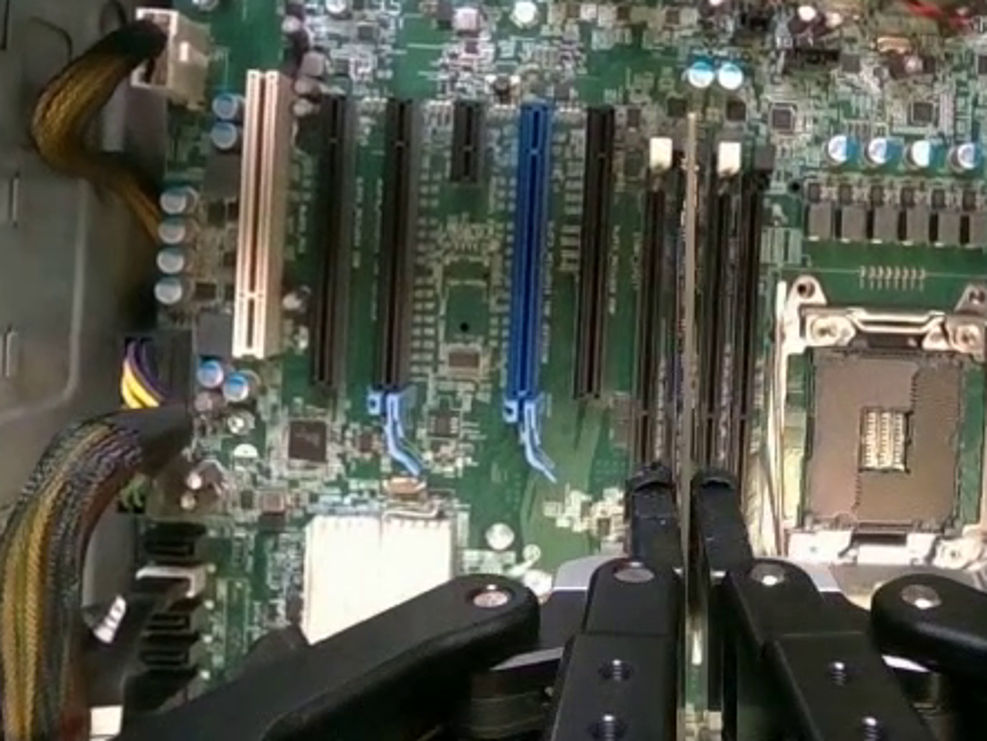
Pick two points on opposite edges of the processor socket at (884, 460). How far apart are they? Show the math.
Physical span ≈ 7.5 cm
Opposite edges: (880, 543), (892, 309)
Span in pixels = √((892 - 880)² + (543 - 309)²) = 234 px
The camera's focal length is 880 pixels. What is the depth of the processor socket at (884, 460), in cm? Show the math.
Depth = focal length × physical span / span in pixels = 880 × 7.5 / 234 = 28.2 cm
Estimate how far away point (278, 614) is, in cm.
27.4
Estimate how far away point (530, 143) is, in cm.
26.7
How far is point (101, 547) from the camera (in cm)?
26.1
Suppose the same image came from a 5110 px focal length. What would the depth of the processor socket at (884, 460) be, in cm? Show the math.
Depth = focal length × physical span / span in pixels = 5110 × 7.5 / 234 = 163.8 cm
